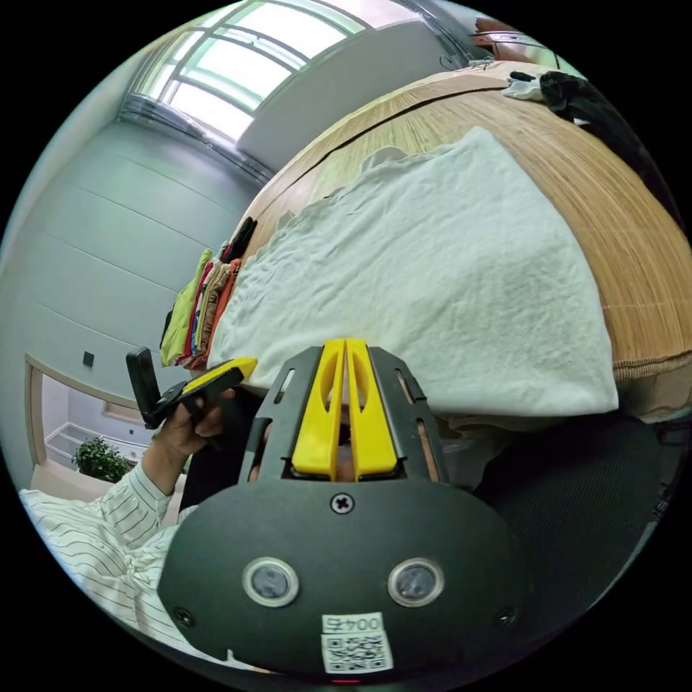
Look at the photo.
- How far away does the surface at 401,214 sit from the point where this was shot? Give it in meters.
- Approximately 0.190 m
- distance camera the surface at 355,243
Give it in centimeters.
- Approximately 23.2 cm
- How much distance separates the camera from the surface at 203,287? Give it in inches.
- Approximately 22.5 in
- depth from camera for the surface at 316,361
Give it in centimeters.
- Approximately 10.1 cm
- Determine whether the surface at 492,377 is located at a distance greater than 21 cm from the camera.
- No
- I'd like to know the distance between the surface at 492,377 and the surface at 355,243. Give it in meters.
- Approximately 0.217 m
